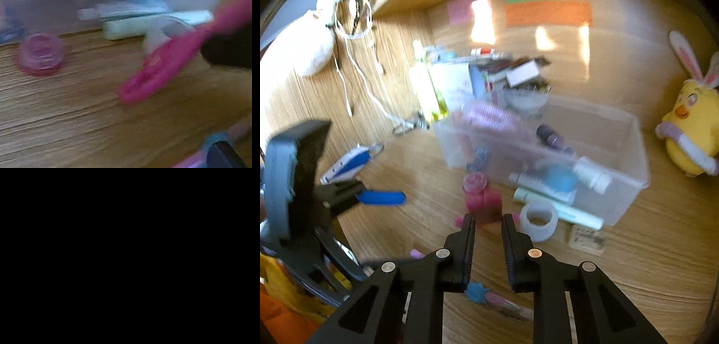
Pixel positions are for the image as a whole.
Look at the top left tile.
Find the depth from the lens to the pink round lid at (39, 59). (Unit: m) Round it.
~0.18 m

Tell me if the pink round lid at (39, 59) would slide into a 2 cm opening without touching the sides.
no

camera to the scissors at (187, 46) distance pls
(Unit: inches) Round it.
~5 in

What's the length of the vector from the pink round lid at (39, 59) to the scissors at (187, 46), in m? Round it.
~0.10 m

